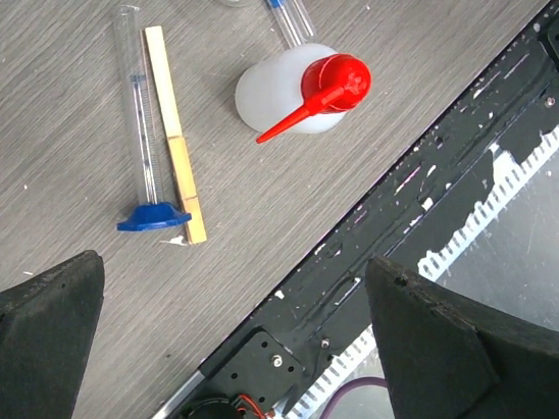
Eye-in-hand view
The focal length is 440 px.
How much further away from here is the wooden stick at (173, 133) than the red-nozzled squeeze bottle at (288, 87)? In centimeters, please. 7.2 centimeters
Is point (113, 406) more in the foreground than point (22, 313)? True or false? False
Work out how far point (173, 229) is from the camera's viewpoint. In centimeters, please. 37.2 centimeters
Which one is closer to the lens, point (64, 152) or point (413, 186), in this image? Point (64, 152)
